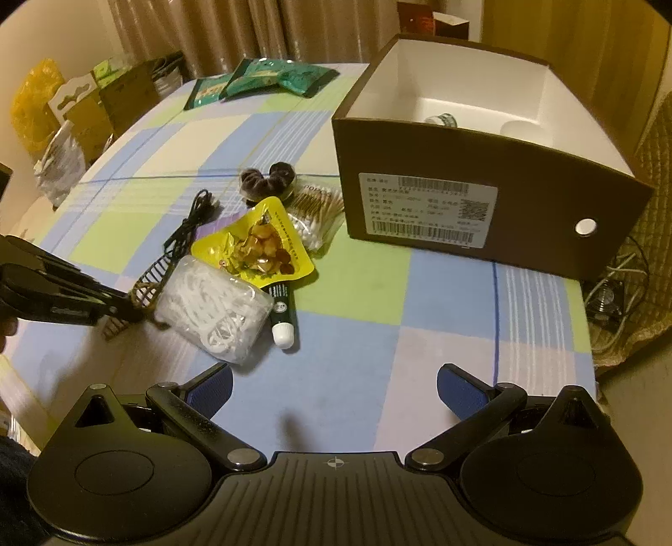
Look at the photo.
Is the point at (248, 429) or is the point at (581, 150) the farther one from the camera? -> The point at (581, 150).
What is the distance between the camera and the point at (498, 280)? -> 23.8 cm.
How far back from the lens is the point at (101, 250)? -> 32.0 cm.
I'd like to know the distance between the point at (101, 250) and the point at (581, 150). -> 58.9 cm.
Find the depth of the point at (114, 198). -> 38.5 cm.
Compute the norm of the vector from the point at (281, 35) to the point at (114, 198). -> 129.0 cm.
Could you work out the distance between the point at (248, 429) and the point at (498, 280)? -> 22.4 cm.
What depth does the camera see the point at (281, 35) at? -> 110.4 cm.
